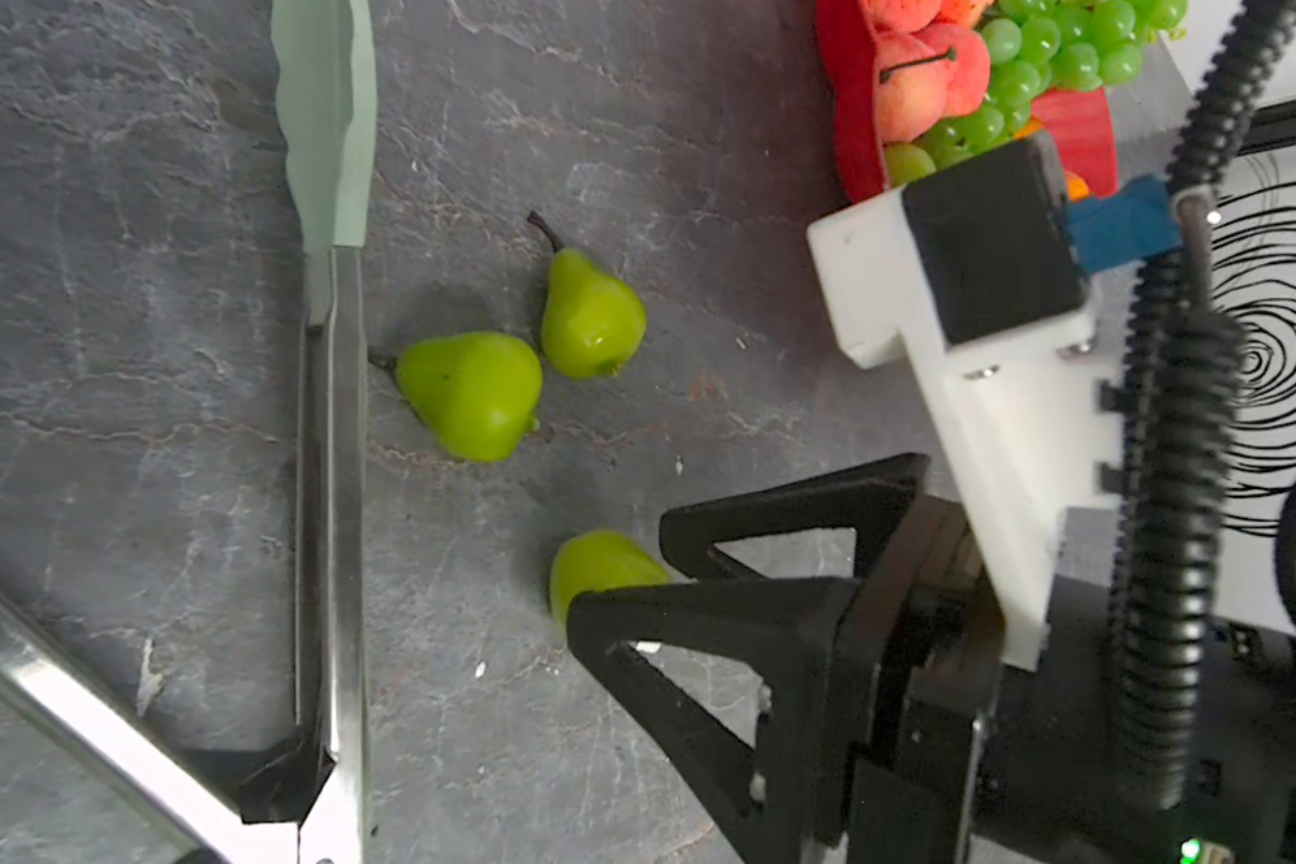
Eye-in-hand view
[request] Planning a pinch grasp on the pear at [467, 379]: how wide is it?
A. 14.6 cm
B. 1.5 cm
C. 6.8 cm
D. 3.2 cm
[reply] D
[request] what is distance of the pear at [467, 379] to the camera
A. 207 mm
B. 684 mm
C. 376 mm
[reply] A
